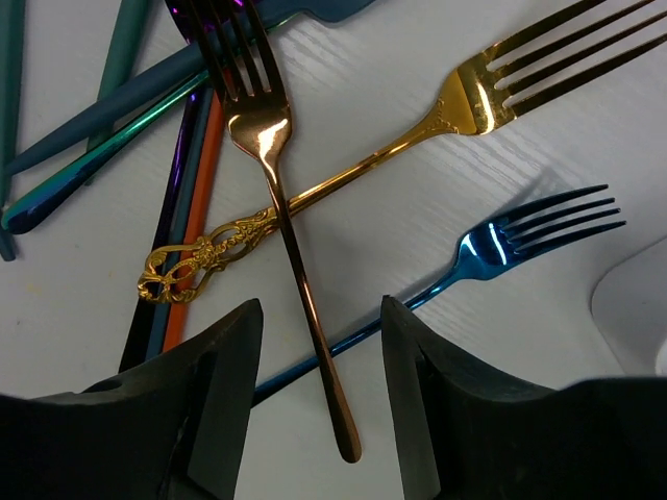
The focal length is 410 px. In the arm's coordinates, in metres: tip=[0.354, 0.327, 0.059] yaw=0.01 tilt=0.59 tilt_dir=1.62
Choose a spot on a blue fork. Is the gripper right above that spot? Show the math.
Blue fork: at (508, 240)
Spot straight below the gripper: (325, 277)
Offset right in the picture ≈ 0.074 m
Offset up in the picture ≈ 0.017 m
Picture right, in the arm's axes = (cos(yaw), sin(yaw)) = (cos(0.01), sin(0.01)) = (1.000, 0.010)
Picture up, in the arm's axes = (-sin(yaw), cos(yaw)) = (-0.010, 1.000)
Move = offset right * picture right + offset up * picture up = 0.074 * (1.000, 0.010) + 0.017 * (-0.010, 1.000) = (0.074, 0.018) m
New position = tip + move = (0.354, 0.327) + (0.074, 0.018) = (0.428, 0.345) m
Length of the move = sqrt(0.074^2 + 0.018^2) = 0.076 m
Lined up (within 0.02 m)? 0.076 >= 0.02, so no
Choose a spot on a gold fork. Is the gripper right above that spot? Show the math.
Gold fork: at (471, 108)
Spot straight below the gripper: (325, 277)
Offset right in the picture ≈ 0.055 m
Offset up in the picture ≈ 0.067 m
Picture right, in the arm's axes = (cos(yaw), sin(yaw)) = (cos(0.01), sin(0.01)) = (1.000, 0.010)
Picture up, in the arm's axes = (-sin(yaw), cos(yaw)) = (-0.010, 1.000)
Move = offset right * picture right + offset up * picture up = 0.055 * (1.000, 0.010) + 0.067 * (-0.010, 1.000) = (0.054, 0.068) m
New position = tip + move = (0.354, 0.327) + (0.054, 0.068) = (0.408, 0.395) m
Length of the move = sqrt(0.054^2 + 0.068^2) = 0.087 m
Lined up (within 0.02 m)? 0.087 >= 0.02, so no
